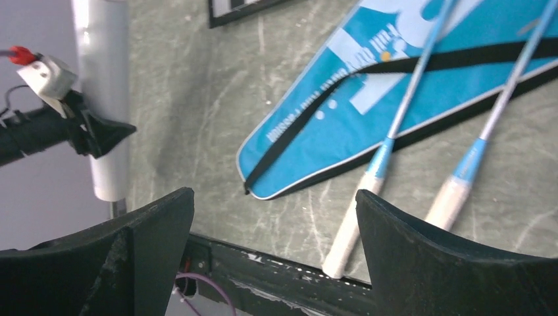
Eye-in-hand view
- Can you tell how much farther the camera is from the spot at (x=174, y=187) than from the spot at (x=332, y=193) in centimetres?
- Approx. 22.6 cm.
- What's the depth of the spot at (x=34, y=131) in this frame in centimetres?
- Approx. 39.2 cm.
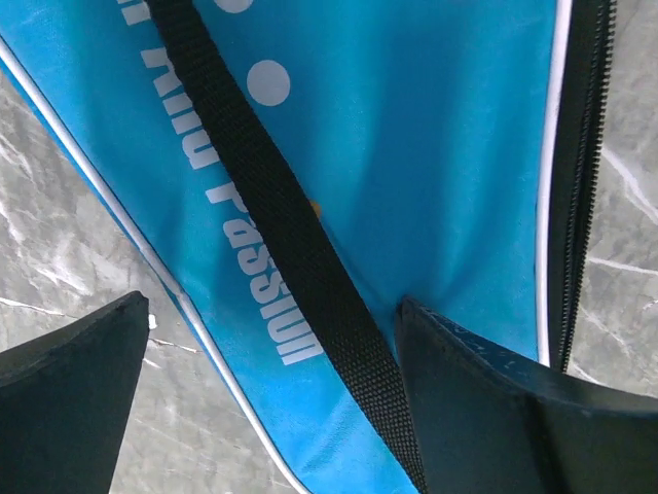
- Can you tell how much farther the camera is from the spot at (x=589, y=349) than from the spot at (x=340, y=96) in centimetres?
- Approx. 4.7 cm.
- What's the depth of the spot at (x=501, y=174) in this frame in centimetres?
- Approx. 12.8 cm.
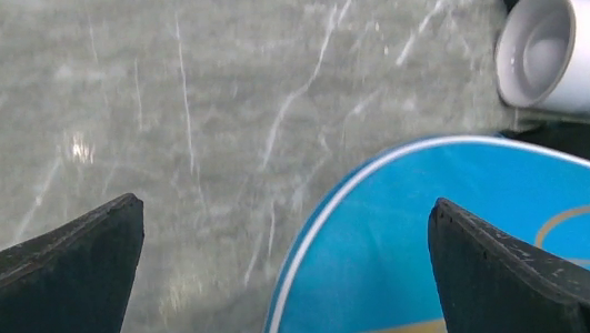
- What's the depth of the spot at (x=556, y=70) in this frame in centimetres?
- Approx. 25.3 cm.
